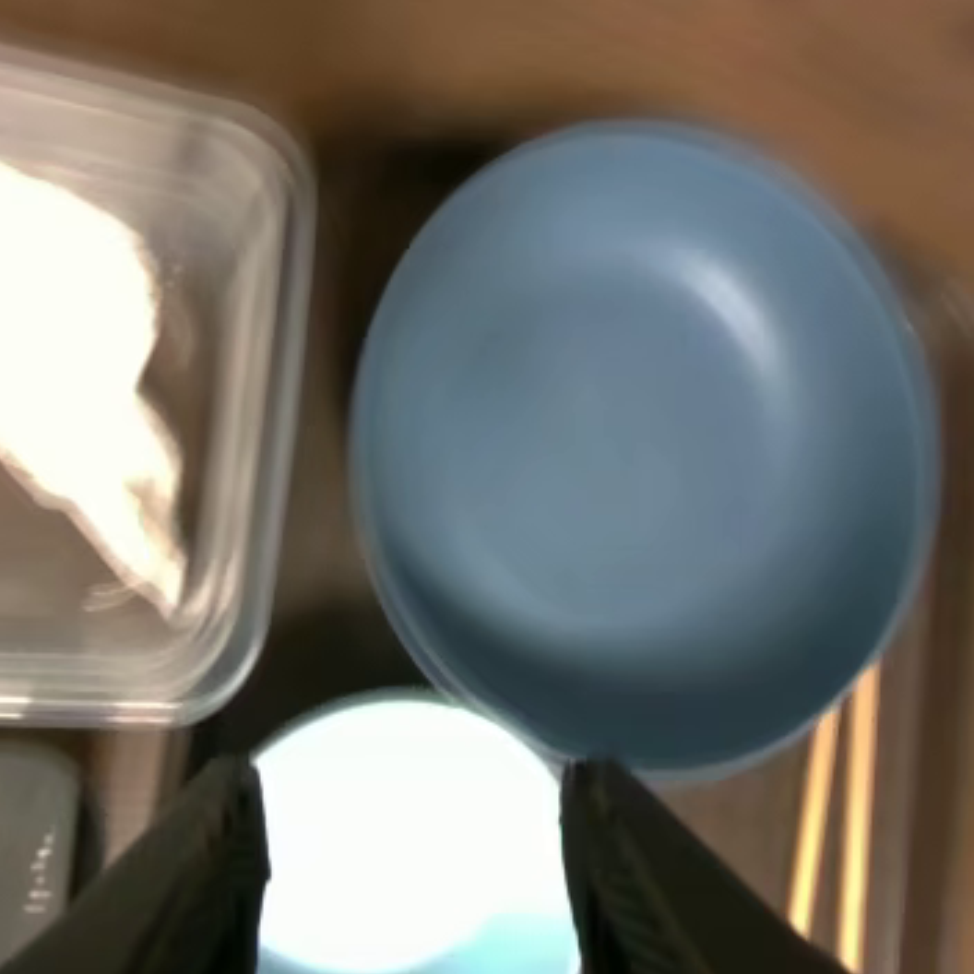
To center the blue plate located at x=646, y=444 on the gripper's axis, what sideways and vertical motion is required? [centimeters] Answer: right by 8.3 centimeters, down by 5.8 centimeters
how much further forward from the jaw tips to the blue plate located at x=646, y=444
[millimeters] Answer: 227 millimeters
